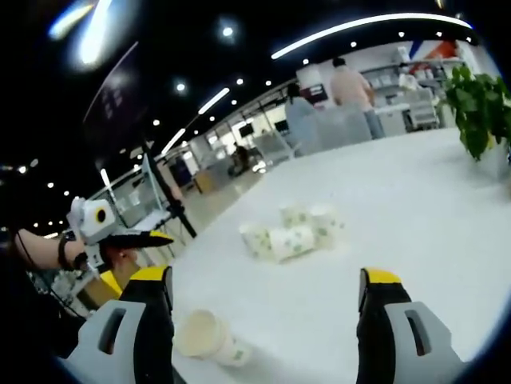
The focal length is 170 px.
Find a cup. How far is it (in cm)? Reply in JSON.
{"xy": [290, 242], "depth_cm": 31.7}
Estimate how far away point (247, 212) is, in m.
0.670
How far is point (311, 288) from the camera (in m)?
0.247
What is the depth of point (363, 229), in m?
0.311
